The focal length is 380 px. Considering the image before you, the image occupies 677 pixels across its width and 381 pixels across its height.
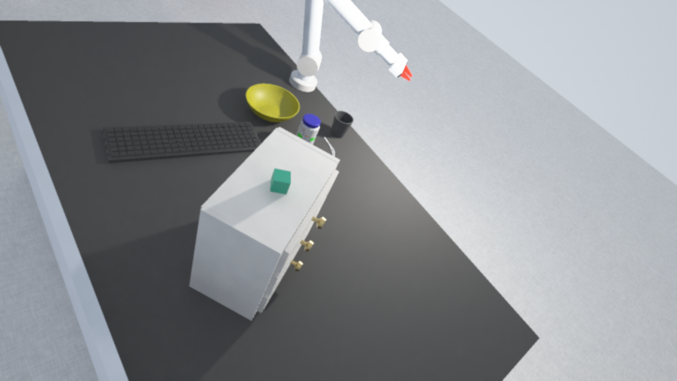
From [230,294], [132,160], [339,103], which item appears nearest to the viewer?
[230,294]

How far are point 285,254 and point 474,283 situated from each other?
72.9 centimetres

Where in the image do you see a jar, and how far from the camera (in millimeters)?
(308, 128), 1260 millimeters

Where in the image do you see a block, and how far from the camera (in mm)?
[280, 181], 742 mm

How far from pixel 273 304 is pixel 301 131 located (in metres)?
0.592

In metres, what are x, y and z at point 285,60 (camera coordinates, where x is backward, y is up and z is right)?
(-1.662, 0.563, -0.231)

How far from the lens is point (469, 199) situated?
2660 millimetres

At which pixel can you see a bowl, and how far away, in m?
(272, 102), 1.423 m

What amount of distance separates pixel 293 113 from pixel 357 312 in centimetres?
74.5

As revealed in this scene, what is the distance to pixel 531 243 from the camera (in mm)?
2570

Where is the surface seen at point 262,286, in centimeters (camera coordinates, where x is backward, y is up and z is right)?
(-76.3, -19.1, -15.1)

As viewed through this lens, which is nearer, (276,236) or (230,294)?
(276,236)

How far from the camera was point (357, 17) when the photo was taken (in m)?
1.373

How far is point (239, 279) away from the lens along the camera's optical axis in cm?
77.7

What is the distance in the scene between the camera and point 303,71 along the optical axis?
4.908 feet

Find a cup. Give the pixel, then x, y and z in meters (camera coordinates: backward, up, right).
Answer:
(339, 126), at (-1.381, 0.230, 0.004)

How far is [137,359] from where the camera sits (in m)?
0.745

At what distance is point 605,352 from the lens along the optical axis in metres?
2.152

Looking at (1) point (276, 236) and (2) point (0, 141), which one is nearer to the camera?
(1) point (276, 236)

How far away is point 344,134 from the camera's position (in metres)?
1.431

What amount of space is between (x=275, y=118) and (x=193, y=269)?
0.639 m
